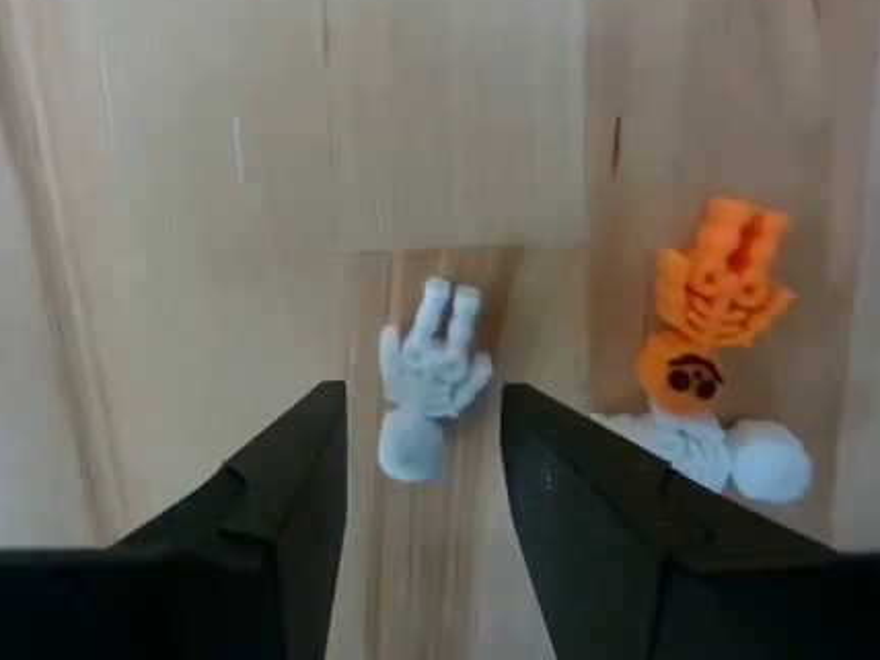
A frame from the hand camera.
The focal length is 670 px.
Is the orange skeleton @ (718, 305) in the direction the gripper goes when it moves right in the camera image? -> Yes.
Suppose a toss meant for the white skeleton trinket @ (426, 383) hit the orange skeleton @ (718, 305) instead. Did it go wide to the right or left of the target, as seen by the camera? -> Right.
